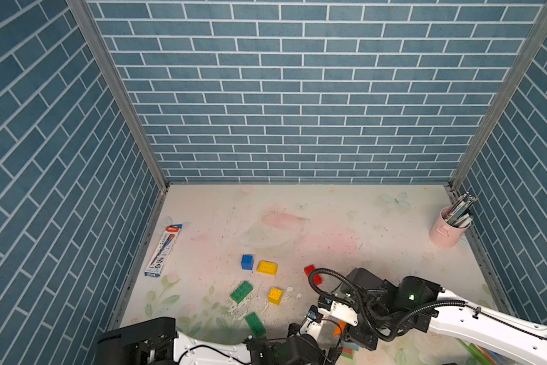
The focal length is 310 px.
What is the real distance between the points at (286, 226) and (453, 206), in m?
0.560
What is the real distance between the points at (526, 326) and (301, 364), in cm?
39.0
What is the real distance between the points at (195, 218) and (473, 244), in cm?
100.6
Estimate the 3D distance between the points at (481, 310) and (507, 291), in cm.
65.7
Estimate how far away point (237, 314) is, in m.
0.897
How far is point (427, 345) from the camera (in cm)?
84.9
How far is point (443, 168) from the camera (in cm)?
122.8
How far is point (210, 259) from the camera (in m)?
1.008
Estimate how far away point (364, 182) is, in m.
1.276
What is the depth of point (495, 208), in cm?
103.9
